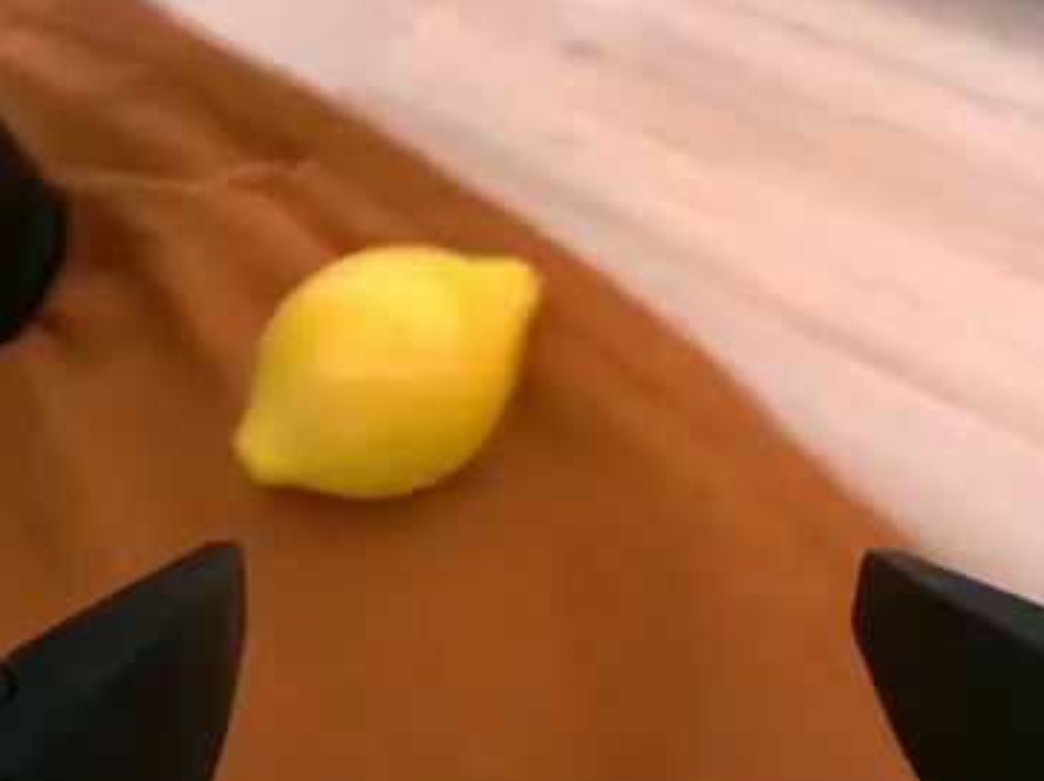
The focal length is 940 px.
As the image shows it, is the yellow lemon seen at 390,347 left or right of the orange cloth seen at 563,747?

left

Is the 11 cm finger gap too small to fit the yellow lemon seen at 390,347?

no

Compared with the yellow lemon seen at 390,347, is the orange cloth seen at 563,747 down or up in the picture?

down

